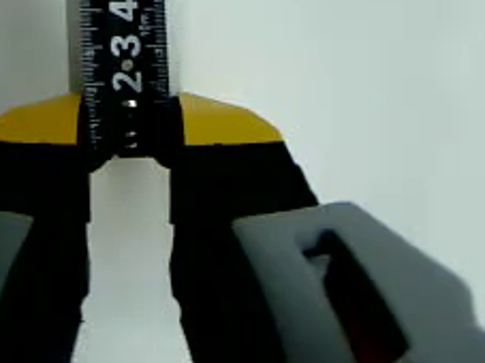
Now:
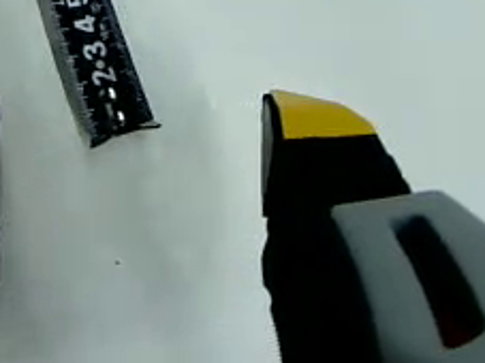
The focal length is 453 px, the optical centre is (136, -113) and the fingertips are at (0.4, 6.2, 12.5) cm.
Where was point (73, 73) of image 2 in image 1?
[89, 68]
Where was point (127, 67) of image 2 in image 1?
[159, 78]
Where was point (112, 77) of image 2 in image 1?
[136, 86]
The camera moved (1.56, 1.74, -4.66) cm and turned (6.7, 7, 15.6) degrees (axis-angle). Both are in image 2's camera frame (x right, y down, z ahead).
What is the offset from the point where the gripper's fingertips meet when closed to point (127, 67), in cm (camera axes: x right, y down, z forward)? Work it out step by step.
Match in image 1: (159, 78)
Lens distortion: too large to triangulate
Depth by eye ≈ 14.7 cm
Right of the camera ≈ -0.3 cm
Down from the camera ≈ 6.2 cm
From the fingertips = (right, down, depth) - fingertips = (-0.3, 6.2, 14.7) - (0.4, 6.2, 12.5) = (-0.7, 0.0, 2.2) cm
Would closing now pinch that exact spot? no
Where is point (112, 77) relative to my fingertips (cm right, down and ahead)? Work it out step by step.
Match in image 1: (136, 86)
Lens distortion: too large to triangulate
Depth by eye ≈ 14.6 cm
Right of the camera ≈ -0.8 cm
Down from the camera ≈ 6.6 cm
From the fingertips = (right, down, depth) - fingertips = (-0.8, 6.6, 14.6) - (0.4, 6.2, 12.5) = (-1.2, 0.4, 2.1) cm
Would closing now pinch that exact spot? no
